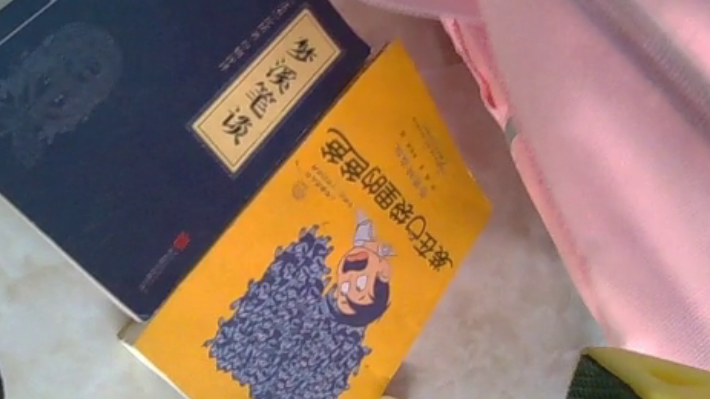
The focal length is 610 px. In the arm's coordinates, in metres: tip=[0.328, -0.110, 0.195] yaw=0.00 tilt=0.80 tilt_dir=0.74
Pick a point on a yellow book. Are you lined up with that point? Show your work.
Yellow book: pixel (335, 287)
Going straight down, the gripper lands at: (8, 257)
Gap right in the image ≈ 0.157 m
Gap up in the image ≈ -0.025 m
Image right, in the arm's axes = (cos(yaw), sin(yaw)) = (cos(0.00), sin(0.00)) = (1.000, 0.000)
Image up, in the arm's axes = (-sin(yaw), cos(yaw)) = (0.000, 1.000)
Move = gap right × image right + gap up × image up = 0.157 × (1.000, 0.000) + (-0.025) × (0.000, 1.000) = (0.157, -0.025) m
Target = tip + move = (0.328, -0.110) + (0.157, -0.025) = (0.485, -0.135) m
Length of the move = √(0.157² + (-0.025)²) = 0.159 m
Lined up (within 0.02 m)? 0.159 ≥ 0.02, so no
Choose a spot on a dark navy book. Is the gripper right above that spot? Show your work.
Dark navy book: pixel (106, 132)
Going straight down, the gripper lands at: (8, 257)
Gap right in the image ≈ 0.035 m
Gap up in the image ≈ 0.051 m
Image right, in the arm's axes = (cos(yaw), sin(yaw)) = (cos(0.00), sin(0.00)) = (1.000, 0.000)
Image up, in the arm's axes = (-sin(yaw), cos(yaw)) = (0.000, 1.000)
Move = gap right × image right + gap up × image up = 0.035 × (1.000, 0.000) + 0.051 × (0.000, 1.000) = (0.035, 0.051) m
Target = tip + move = (0.328, -0.110) + (0.035, 0.051) = (0.363, -0.059) m
Length of the move = √(0.035² + 0.051²) = 0.062 m
Lined up (within 0.02 m)? 0.062 ≥ 0.02, so no
